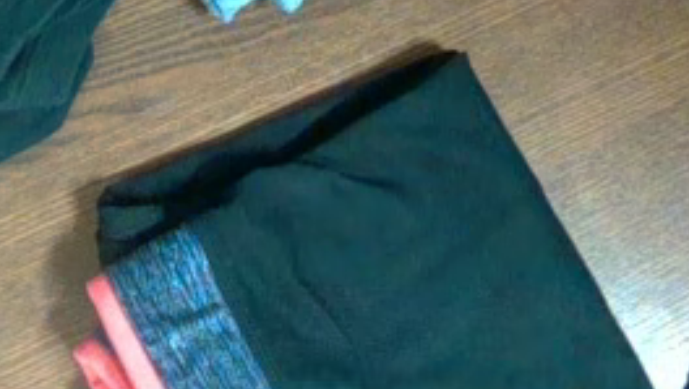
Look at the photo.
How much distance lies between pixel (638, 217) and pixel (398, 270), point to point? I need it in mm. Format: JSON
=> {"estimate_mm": 116}
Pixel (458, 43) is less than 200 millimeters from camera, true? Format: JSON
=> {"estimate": false}
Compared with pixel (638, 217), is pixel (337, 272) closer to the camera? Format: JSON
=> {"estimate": true}
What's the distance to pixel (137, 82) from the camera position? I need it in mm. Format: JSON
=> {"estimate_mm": 354}
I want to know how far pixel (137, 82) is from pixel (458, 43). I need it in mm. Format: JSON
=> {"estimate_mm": 143}
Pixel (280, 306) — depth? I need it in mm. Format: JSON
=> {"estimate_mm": 326}
